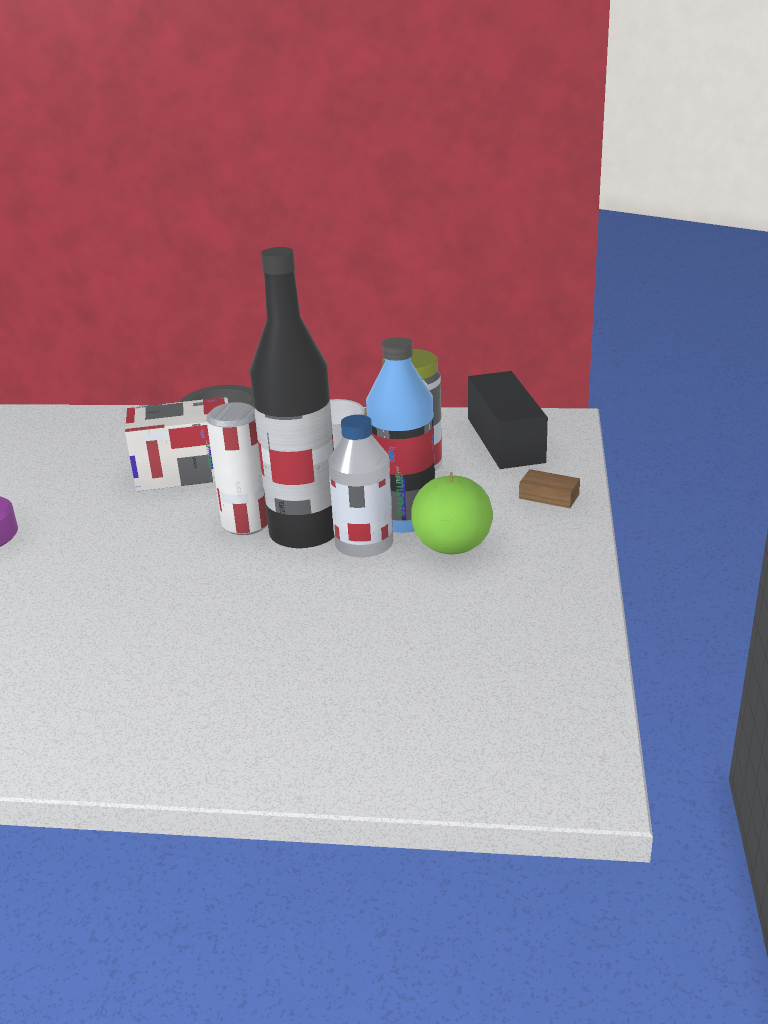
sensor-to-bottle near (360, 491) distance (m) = 1.06
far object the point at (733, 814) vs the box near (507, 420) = point at (733, 814)
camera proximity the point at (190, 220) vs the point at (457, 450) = point at (457, 450)
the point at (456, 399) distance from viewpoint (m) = 1.77
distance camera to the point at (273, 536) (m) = 1.13
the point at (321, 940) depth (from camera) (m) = 1.45
